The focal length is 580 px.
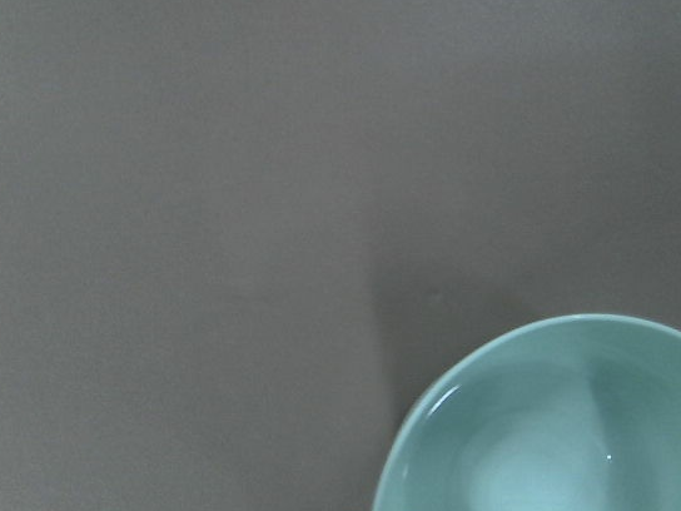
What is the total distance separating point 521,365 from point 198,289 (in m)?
0.105

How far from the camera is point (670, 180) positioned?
0.203 m

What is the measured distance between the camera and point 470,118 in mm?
199

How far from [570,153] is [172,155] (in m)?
0.135

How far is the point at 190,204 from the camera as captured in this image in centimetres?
18.9

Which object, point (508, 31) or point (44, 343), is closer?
point (44, 343)

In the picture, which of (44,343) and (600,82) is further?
(600,82)

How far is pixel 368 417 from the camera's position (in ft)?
0.615

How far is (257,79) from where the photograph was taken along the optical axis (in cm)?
19.4

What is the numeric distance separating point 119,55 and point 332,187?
3.24 inches

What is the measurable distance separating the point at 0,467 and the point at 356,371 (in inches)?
4.41

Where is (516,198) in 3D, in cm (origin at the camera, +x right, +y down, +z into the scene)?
(6.0, -1.9, 19.8)

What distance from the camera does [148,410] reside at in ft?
0.597

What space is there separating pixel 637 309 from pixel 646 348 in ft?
0.080

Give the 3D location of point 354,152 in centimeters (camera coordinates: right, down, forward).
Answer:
(0.5, -3.5, 19.5)

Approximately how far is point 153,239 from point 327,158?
2.45 inches

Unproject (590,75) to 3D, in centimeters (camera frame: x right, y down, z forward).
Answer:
(8.8, -6.3, 20.4)

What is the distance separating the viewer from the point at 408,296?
0.192m

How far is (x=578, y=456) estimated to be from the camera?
186 millimetres

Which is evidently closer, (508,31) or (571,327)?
(571,327)

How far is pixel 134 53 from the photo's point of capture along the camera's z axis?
0.191m
